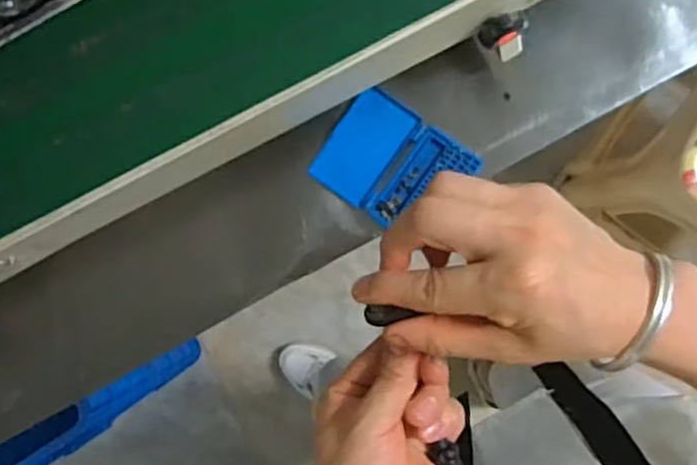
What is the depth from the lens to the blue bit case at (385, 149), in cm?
62.7
